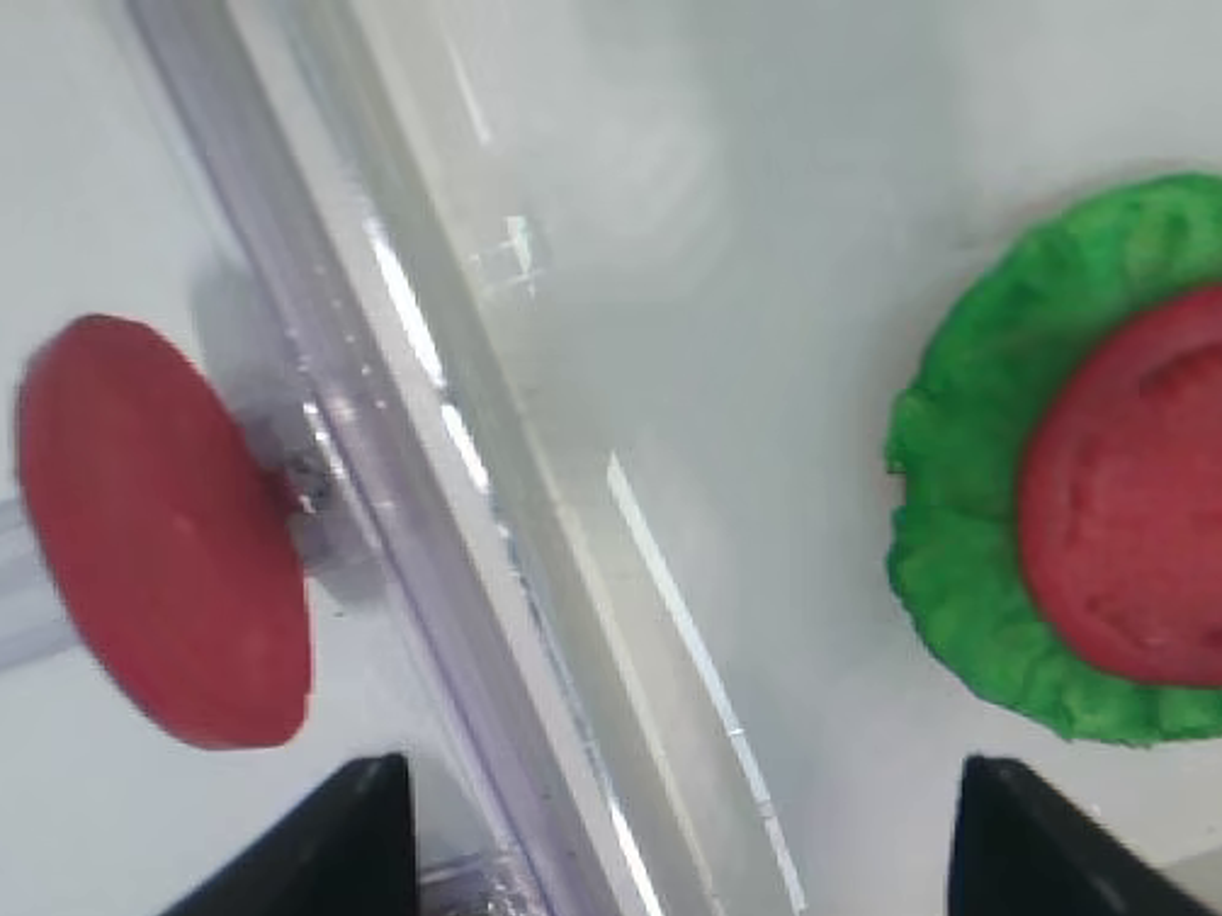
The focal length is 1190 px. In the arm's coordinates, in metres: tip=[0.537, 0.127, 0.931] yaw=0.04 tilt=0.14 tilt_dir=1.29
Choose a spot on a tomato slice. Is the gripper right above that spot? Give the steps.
Tomato slice: at (1220, 487)
Where the gripper would land: (643, 497)
Gap right in the picture ≈ 0.114 m
Gap up in the picture ≈ 0.006 m
Picture right, in the arm's axes = (cos(yaw), sin(yaw)) = (cos(0.04), sin(0.04)) = (0.999, 0.040)
Picture up, in the arm's axes = (-sin(yaw), cos(yaw)) = (-0.040, 0.999)
Move = gap right × picture right + gap up × picture up = 0.114 × (0.999, 0.040) + 0.006 × (-0.040, 0.999) = (0.114, 0.011) m
New position = tip + move = (0.537, 0.127) + (0.114, 0.011) = (0.651, 0.138) m
Length of the move = √(0.114² + 0.011²) = 0.115 m
Lined up (within 0.02 m)? 0.115 ≥ 0.02, so no
